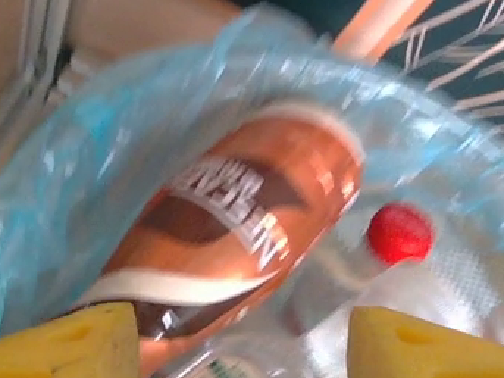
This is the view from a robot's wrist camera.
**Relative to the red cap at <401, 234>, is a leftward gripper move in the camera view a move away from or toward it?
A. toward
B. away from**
B

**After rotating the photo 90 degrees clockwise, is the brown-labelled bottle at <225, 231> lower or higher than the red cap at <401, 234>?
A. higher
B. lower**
A

